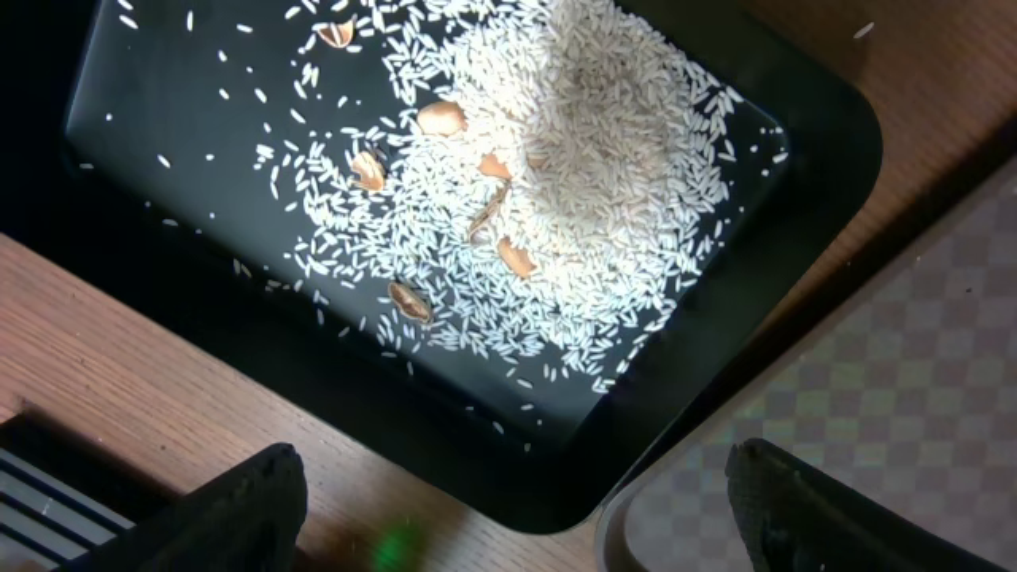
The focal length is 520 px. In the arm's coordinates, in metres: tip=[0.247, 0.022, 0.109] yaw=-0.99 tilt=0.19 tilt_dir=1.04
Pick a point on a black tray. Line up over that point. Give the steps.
Black tray: pixel (75, 215)
Where the gripper would land: (534, 288)
Error right in the image ≈ -0.180 m
Error up in the image ≈ 0.028 m
Image right, in the arm's axes = (cos(yaw), sin(yaw)) = (cos(-0.99), sin(-0.99)) = (0.549, -0.836)
Image up, in the arm's axes = (-sin(yaw), cos(yaw)) = (0.836, 0.549)
Move = error right · image right + error up · image up = -0.180 · (0.549, -0.836) + 0.028 · (0.836, 0.549) = (-0.075, 0.166) m
New position = tip + move = (0.247, 0.022) + (-0.075, 0.166) = (0.172, 0.188) m
Distance to move = √((-0.075)² + 0.166²) = 0.182 m
Lined up before the move (within 0.02 m)? 0.182 ≥ 0.02, so no
